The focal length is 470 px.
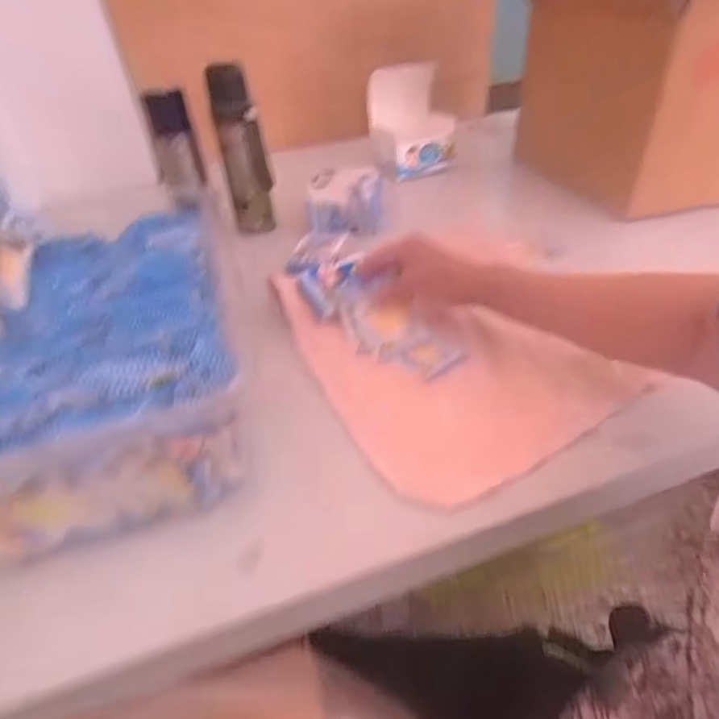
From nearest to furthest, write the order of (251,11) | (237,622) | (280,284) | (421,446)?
(237,622) < (421,446) < (280,284) < (251,11)

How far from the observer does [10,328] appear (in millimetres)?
414

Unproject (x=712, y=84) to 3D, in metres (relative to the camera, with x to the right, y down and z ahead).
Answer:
(0.484, -0.377, 0.650)

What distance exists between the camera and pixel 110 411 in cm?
30.4

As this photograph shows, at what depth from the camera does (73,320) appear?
1.401 ft

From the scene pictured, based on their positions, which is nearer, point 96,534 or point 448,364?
point 96,534

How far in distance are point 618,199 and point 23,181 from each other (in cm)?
115.3

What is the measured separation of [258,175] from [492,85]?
1.46 metres

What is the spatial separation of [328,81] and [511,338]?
102.4 centimetres

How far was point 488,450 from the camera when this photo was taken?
41.1 cm

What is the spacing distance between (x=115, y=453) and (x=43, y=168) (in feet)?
2.96

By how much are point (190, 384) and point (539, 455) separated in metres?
0.28

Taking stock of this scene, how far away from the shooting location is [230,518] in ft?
1.19

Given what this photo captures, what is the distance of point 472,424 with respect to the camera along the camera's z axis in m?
0.43

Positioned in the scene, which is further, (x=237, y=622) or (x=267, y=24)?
(x=267, y=24)

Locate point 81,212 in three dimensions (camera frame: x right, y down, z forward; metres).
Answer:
(-0.621, -0.328, 1.058)

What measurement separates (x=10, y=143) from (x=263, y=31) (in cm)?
57.2

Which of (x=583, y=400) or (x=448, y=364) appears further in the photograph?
(x=448, y=364)

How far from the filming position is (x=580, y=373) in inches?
18.01

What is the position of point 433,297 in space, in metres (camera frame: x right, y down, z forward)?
(0.081, -0.068, 0.519)

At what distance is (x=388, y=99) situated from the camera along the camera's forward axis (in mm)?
1029

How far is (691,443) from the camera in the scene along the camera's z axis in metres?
0.39

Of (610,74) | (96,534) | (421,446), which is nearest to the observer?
(96,534)
